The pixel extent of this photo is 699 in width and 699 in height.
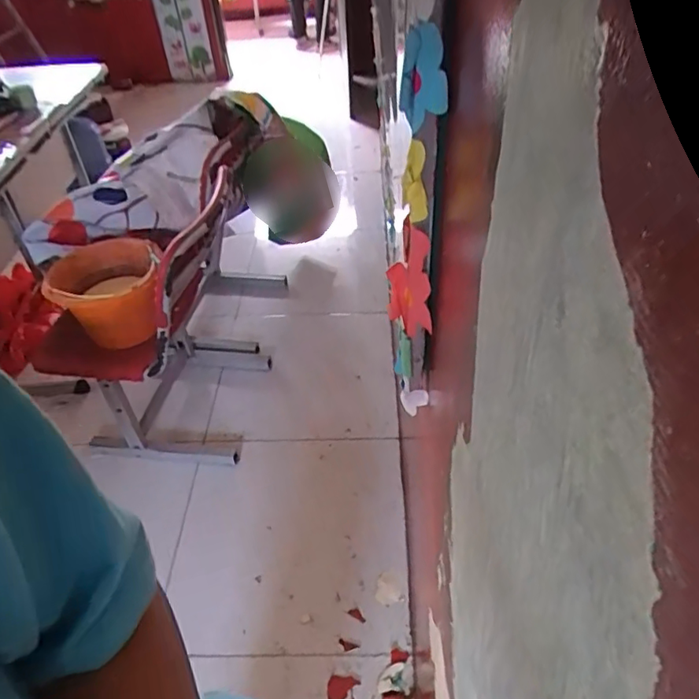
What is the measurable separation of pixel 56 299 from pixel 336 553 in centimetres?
90.3

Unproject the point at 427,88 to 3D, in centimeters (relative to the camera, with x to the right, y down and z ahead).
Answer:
(7.2, -24.0, 50.8)

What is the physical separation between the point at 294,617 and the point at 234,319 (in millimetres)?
1151

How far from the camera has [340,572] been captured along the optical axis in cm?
136.4

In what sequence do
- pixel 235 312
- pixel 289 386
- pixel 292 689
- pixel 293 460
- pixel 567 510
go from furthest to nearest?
1. pixel 235 312
2. pixel 289 386
3. pixel 293 460
4. pixel 292 689
5. pixel 567 510

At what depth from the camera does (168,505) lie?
1493 mm

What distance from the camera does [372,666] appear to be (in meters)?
1.217

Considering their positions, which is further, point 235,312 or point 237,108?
point 235,312

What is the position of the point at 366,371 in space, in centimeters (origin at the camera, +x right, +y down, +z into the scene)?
(5.9, 7.8, 191.6)

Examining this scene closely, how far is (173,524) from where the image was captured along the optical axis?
1470 millimetres

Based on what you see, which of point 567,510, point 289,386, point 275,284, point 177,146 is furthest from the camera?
point 275,284

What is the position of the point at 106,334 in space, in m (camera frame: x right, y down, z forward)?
(-0.574, -0.034, 1.306)

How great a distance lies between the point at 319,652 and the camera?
1246 mm

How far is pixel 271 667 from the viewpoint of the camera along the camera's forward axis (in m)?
1.233

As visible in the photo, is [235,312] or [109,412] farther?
[235,312]

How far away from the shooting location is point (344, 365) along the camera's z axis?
1962 mm

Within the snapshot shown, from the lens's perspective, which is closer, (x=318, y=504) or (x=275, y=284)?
(x=318, y=504)

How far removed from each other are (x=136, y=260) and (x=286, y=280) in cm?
104.8

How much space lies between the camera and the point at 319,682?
1.205 m

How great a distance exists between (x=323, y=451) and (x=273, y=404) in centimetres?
29.6

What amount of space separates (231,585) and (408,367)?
900 millimetres

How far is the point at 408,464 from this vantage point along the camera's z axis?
1.538m

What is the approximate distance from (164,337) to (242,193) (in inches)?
30.62
